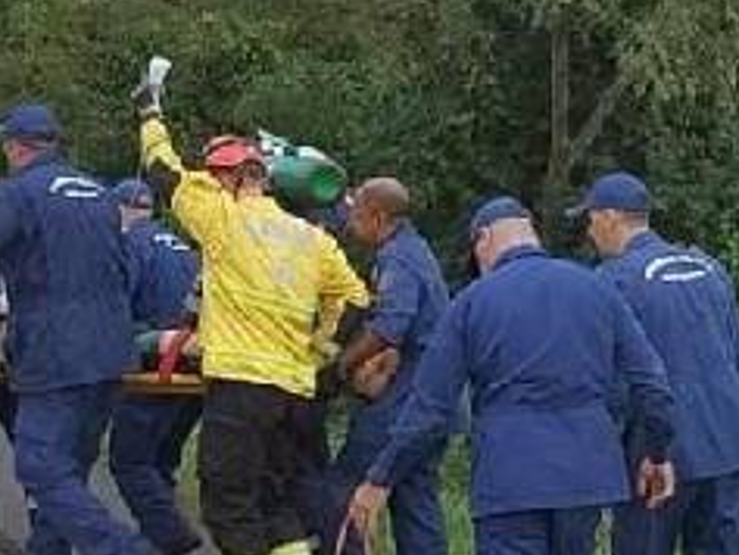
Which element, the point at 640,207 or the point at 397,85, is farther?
the point at 397,85

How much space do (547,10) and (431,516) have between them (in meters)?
8.20

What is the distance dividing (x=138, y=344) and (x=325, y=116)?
14303 millimetres

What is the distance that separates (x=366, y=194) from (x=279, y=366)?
734mm

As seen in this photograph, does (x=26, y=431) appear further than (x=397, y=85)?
No

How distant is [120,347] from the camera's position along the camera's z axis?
8735mm

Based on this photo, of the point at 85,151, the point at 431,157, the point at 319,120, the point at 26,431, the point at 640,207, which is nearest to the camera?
the point at 640,207

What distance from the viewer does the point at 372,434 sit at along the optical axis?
28.3 feet

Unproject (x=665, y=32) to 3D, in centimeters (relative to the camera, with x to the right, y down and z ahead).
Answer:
(201, -166, 1589)

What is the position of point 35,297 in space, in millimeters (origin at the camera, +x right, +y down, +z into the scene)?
(-1230, 77, 8695)

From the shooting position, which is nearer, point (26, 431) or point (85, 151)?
point (26, 431)

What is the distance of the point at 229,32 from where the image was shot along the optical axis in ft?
90.6

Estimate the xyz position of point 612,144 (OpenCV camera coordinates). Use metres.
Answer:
(1.94, -1.05, 18.61)

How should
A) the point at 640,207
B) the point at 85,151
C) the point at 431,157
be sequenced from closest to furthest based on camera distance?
the point at 640,207
the point at 431,157
the point at 85,151

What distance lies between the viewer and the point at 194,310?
9.63 meters

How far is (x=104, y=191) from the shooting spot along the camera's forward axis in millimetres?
8871

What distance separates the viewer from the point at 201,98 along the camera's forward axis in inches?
1104

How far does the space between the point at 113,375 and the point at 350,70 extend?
1447 cm

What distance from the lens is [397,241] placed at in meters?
8.35

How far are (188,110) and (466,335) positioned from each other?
21684 mm

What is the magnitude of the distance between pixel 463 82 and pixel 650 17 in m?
2.64

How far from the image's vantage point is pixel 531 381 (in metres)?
6.39

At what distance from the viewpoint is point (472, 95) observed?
61.2ft
